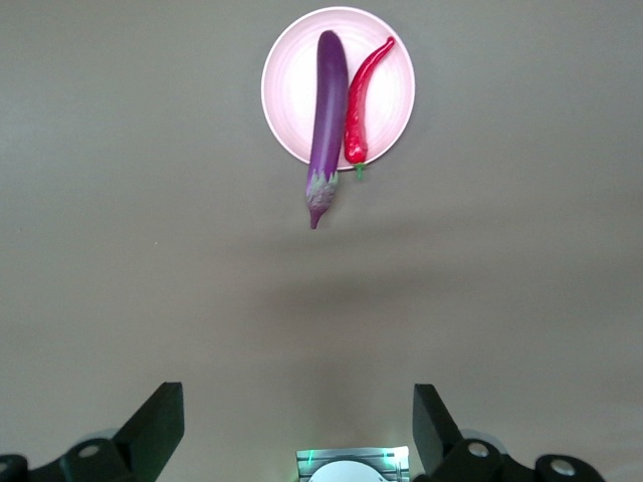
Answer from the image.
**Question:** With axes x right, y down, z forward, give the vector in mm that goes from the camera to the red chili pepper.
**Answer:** (41, -126, 505)

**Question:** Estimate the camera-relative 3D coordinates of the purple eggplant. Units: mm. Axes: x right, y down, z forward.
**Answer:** (9, -171, 477)

